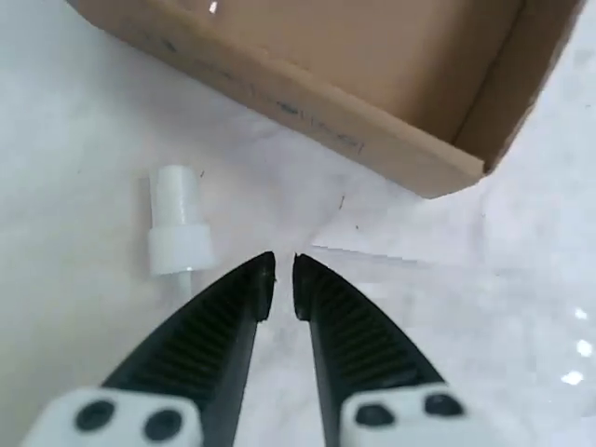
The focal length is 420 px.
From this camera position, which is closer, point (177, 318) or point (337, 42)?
point (177, 318)

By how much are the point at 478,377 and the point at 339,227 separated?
7.9 centimetres

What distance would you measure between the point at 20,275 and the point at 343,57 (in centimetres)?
15.9

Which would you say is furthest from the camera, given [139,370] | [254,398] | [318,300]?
[254,398]

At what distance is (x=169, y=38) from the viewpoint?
14.5 cm

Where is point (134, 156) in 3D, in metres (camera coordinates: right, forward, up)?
(-0.071, 0.174, 0.028)

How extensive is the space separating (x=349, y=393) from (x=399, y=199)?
10.0 centimetres

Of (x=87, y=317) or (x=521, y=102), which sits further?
(x=87, y=317)

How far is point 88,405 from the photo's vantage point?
73 mm

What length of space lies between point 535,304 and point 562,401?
3.8 cm

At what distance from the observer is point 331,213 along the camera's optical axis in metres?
0.171

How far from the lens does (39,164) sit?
174mm

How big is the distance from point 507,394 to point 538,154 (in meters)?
0.095

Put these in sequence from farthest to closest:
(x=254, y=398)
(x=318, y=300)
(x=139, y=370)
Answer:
(x=254, y=398) → (x=318, y=300) → (x=139, y=370)

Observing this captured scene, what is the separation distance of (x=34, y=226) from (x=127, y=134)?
0.173 ft

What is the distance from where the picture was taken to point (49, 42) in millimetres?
179

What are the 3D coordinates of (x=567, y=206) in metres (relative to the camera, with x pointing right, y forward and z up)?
(0.103, 0.167, 0.007)

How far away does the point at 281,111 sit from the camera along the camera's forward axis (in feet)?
0.515

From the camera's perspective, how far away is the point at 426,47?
0.572 feet

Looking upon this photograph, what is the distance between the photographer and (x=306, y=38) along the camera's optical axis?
17.5cm

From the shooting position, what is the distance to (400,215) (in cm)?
16.9

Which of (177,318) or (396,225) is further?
(396,225)

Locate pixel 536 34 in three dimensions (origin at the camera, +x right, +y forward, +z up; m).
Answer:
(0.076, 0.139, 0.062)
